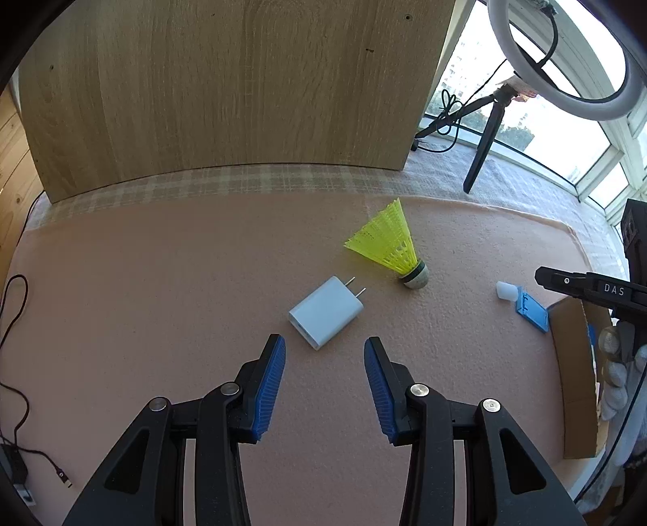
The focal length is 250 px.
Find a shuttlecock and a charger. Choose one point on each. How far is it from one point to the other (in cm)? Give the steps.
Shuttlecock: pixel (383, 240), depth ≈ 19.7 cm
Charger: pixel (328, 309), depth ≈ 18.0 cm
Offset in the image plane ≈ 7.0 cm
Depth offset = 19.7 − 18.0 = 1.7 cm
Distance = √(offset in the image plane² + depth offset²) = √(7.0² + 1.7²) = 7.2 cm
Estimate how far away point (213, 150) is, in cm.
24.0
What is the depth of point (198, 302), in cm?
18.7
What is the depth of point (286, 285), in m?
0.208
